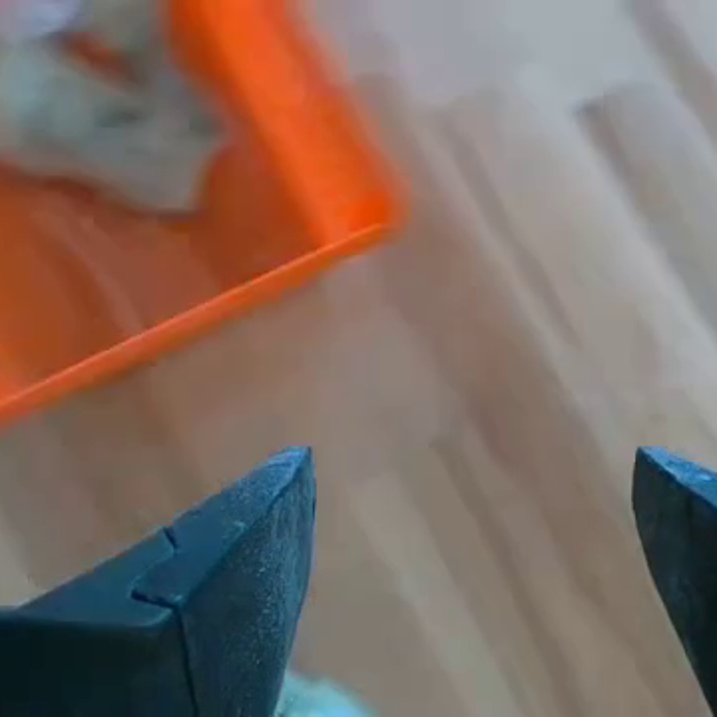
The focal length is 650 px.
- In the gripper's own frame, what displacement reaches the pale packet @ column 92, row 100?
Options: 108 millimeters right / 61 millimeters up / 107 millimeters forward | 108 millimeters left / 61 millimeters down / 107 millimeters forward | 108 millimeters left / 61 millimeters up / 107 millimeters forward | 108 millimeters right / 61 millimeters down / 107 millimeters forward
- 108 millimeters left / 61 millimeters up / 107 millimeters forward
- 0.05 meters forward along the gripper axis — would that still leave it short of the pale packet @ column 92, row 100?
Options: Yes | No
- Yes
